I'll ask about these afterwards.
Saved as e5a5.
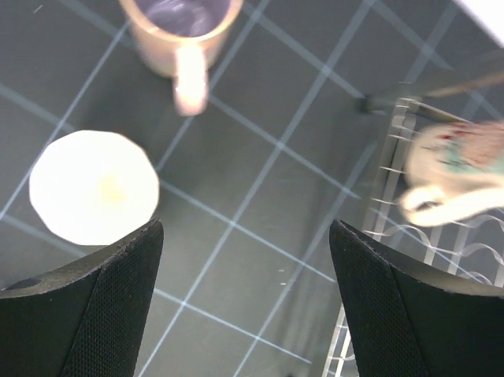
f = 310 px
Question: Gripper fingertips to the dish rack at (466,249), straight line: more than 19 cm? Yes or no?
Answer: yes

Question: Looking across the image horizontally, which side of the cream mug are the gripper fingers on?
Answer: left

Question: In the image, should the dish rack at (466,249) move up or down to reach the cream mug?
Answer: up

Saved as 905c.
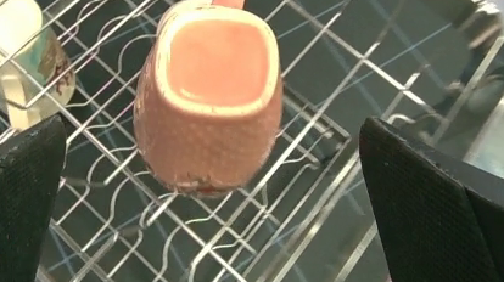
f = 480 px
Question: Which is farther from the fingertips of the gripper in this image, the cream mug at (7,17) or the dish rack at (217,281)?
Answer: the dish rack

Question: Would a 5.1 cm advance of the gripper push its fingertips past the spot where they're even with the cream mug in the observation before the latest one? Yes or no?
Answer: no

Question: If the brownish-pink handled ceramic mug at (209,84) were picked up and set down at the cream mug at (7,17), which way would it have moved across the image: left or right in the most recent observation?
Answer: left

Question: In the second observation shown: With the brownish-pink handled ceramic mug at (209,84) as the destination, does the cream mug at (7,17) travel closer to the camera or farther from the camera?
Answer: closer

